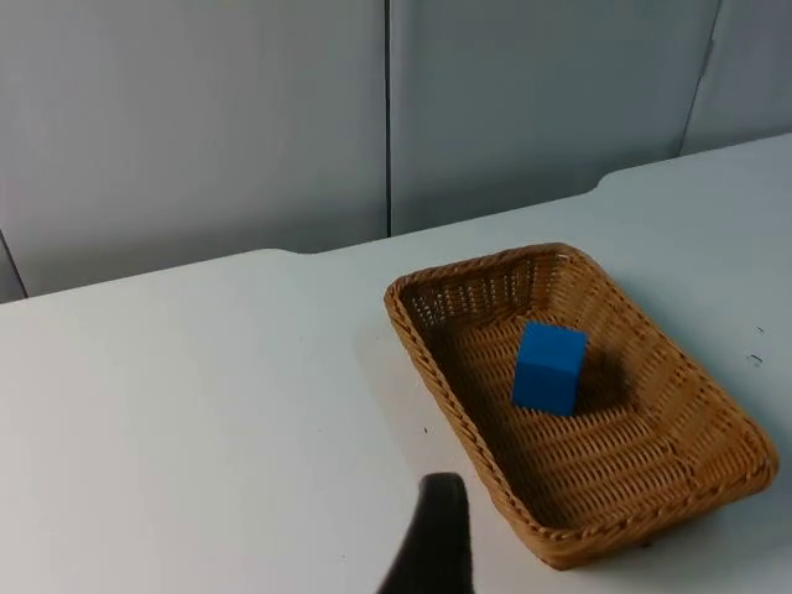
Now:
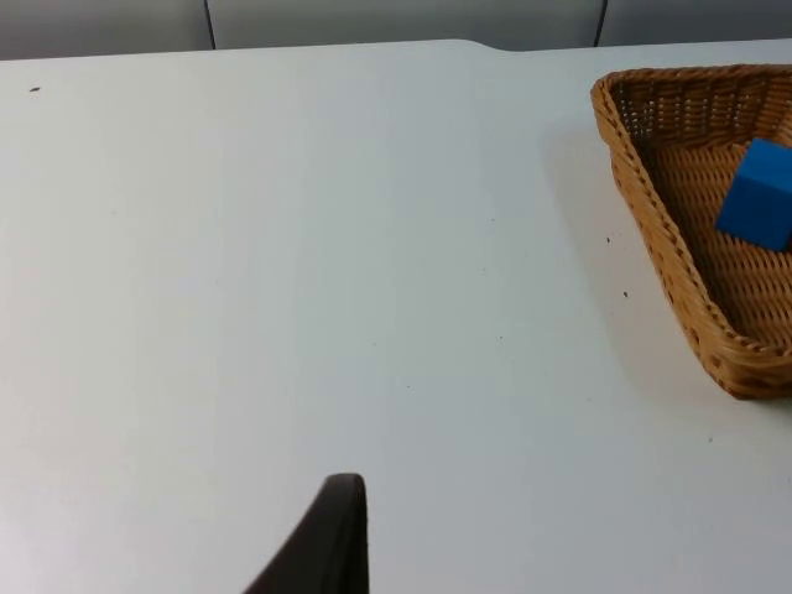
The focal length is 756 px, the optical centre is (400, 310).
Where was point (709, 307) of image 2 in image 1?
[513, 502]
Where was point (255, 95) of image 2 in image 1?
[67, 343]
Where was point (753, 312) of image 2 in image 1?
[557, 482]
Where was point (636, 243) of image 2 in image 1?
[450, 429]
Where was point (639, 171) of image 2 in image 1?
[435, 373]
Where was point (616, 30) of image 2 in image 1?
[404, 212]
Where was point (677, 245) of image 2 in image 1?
[477, 443]
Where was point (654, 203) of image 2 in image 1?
[452, 403]
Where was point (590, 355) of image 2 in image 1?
hidden
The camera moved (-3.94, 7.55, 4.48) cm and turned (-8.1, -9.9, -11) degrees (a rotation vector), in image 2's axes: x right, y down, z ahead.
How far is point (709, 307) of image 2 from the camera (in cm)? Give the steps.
Match in image 1: (513, 502)
Lens distortion: small
Corrected for the turn = (513, 502) rotated by (8.1, 9.9, 11) degrees = (616, 427)
Disparity in y = 427 − 307 = 120 px
Pixels from centre = 427 − 310 = 117 px
Depth = (focal length × move down − pixels from centre × move ahead) / disparity = (756 × 7.55 − 117 × 4.48) / 120 = (5707.8 − 524.16) / 120 = 5183.64 / 120 = 43.2 cm
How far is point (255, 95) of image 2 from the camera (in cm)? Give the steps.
Match in image 1: (67, 343)
Lens distortion: small
Corrected for the turn = (67, 343) rotated by (8.1, 9.9, 11) degrees = (220, 188)
Disparity in y = 188 − 95 = 93 px
Pixels from centre = 188 − 310 = -122 px
Depth = (focal length × move down − pixels from centre × move ahead) / disparity = (756 × 7.55 − (-122) × 4.48) / 93 = (5707.8 − (-546.56)) / 93 = 6254.36 / 93 = 67.3 cm
